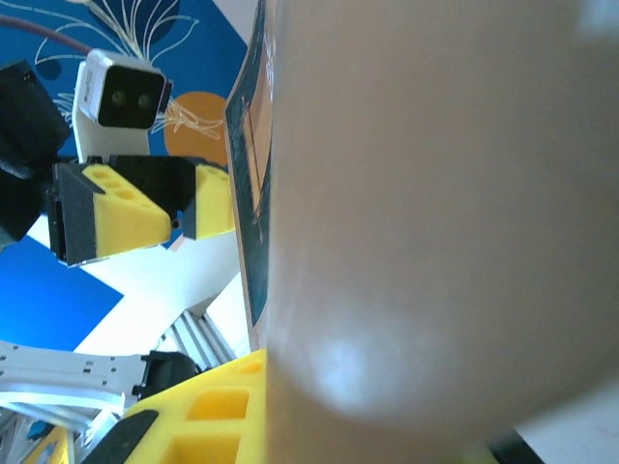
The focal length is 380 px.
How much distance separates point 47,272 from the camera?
68.6 centimetres

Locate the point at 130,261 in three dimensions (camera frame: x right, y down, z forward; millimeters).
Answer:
(-353, 58, 753)

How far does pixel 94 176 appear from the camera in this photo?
0.710ft

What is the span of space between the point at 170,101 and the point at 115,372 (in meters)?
0.486

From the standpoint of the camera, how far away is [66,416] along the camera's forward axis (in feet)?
2.563

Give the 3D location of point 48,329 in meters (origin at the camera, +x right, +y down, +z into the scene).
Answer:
(-0.490, 0.184, 0.713)

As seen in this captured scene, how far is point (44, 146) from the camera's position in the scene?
279 millimetres

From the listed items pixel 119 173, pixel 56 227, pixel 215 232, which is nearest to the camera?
pixel 56 227

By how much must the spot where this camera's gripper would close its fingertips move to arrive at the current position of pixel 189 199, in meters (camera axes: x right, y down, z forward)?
(-0.090, -0.058, 0.192)

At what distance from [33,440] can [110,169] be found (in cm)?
95.5

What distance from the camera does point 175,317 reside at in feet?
2.731

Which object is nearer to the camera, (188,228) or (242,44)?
(188,228)

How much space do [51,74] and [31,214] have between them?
43.3 centimetres

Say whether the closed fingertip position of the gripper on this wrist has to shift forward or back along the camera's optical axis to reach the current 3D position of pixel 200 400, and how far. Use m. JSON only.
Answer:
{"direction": "back", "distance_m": 0.028}

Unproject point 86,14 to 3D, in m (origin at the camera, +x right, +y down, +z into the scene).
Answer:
(-0.363, -0.357, 0.618)

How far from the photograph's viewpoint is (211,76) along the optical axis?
74.0 cm

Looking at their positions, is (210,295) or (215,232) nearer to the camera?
(215,232)

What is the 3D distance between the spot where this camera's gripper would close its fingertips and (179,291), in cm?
78.4

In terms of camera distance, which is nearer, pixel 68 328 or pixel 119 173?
pixel 119 173

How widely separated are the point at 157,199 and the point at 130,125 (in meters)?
0.055

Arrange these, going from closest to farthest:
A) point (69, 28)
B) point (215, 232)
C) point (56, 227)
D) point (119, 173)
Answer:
1. point (56, 227)
2. point (119, 173)
3. point (215, 232)
4. point (69, 28)

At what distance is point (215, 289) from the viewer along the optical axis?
0.862 meters

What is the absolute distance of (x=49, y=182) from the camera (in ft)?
0.945

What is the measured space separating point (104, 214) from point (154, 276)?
63.3 centimetres

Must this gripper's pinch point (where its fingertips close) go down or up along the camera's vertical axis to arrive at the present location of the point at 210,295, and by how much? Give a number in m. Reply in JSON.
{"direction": "down", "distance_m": 0.109}

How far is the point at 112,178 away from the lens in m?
0.218

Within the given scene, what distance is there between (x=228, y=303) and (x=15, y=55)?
54.1cm
